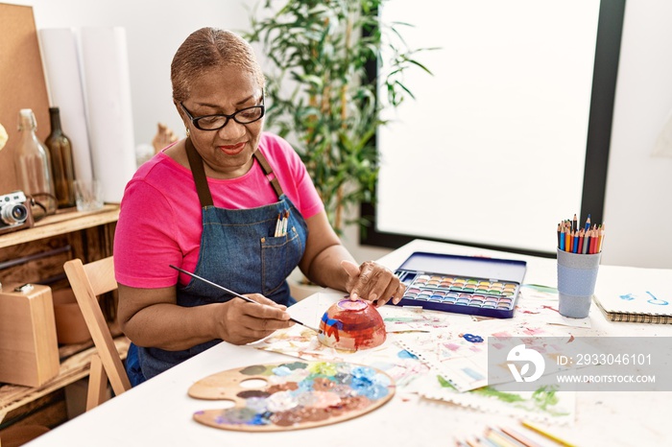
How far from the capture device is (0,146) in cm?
160

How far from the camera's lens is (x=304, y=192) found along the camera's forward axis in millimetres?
1620

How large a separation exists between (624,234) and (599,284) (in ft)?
3.23

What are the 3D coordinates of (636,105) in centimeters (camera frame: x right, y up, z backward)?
(112, 44, -219)

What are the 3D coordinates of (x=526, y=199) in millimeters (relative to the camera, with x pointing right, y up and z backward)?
(857, 110, -2648)

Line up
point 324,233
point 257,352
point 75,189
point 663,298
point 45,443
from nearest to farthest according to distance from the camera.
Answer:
1. point 45,443
2. point 257,352
3. point 663,298
4. point 324,233
5. point 75,189

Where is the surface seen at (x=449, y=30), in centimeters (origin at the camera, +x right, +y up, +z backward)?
(51, 87, -263)

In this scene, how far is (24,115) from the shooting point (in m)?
1.77

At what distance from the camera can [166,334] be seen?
1.24m

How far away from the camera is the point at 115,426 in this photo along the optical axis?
87 centimetres

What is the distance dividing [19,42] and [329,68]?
1140 millimetres

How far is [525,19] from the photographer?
246 centimetres

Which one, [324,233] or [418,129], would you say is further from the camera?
[418,129]

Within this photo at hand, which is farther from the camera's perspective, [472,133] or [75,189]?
[472,133]

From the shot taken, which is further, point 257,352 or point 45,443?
point 257,352

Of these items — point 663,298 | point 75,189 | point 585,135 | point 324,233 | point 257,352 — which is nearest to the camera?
point 257,352

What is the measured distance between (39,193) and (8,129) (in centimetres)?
22

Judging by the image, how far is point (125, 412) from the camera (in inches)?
35.8

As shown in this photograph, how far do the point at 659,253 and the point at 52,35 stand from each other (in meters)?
2.27

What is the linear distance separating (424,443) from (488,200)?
6.69 feet

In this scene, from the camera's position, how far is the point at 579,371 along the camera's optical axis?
1024 millimetres

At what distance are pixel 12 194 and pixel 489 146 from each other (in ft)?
6.28

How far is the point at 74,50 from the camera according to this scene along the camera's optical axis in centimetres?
188
